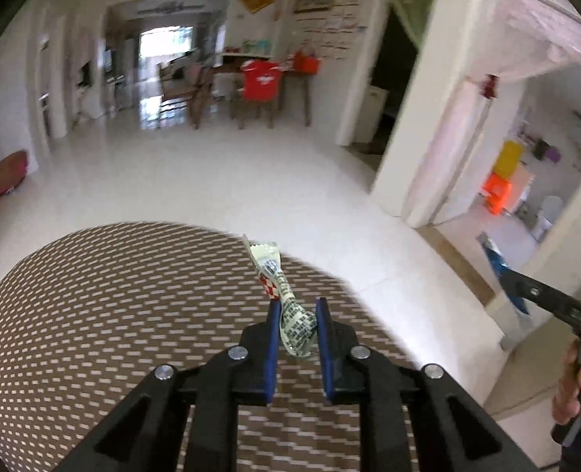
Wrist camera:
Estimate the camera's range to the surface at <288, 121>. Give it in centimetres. approximately 310.5 centimetres
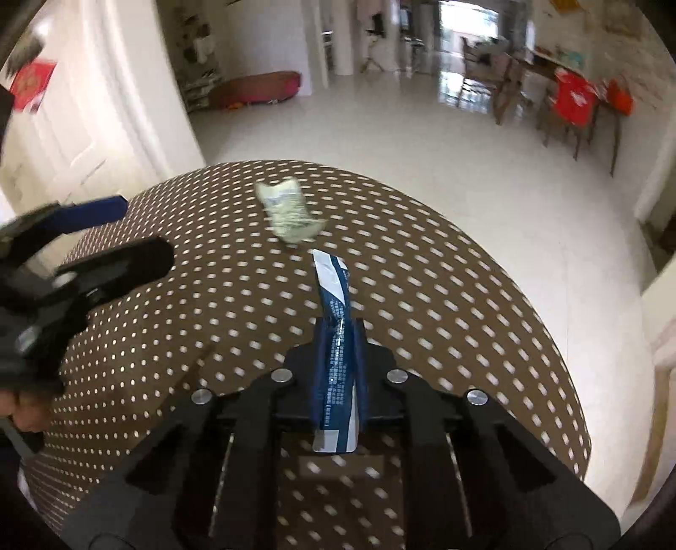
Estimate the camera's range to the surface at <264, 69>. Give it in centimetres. approximately 249.0 centimetres
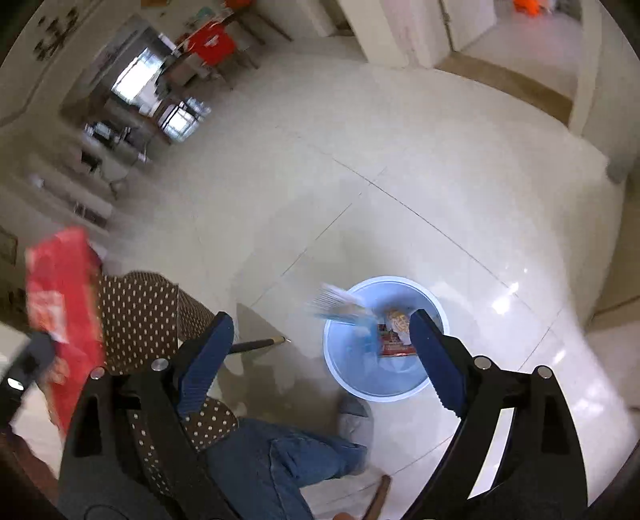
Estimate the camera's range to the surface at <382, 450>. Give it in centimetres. approximately 57.1 centimetres
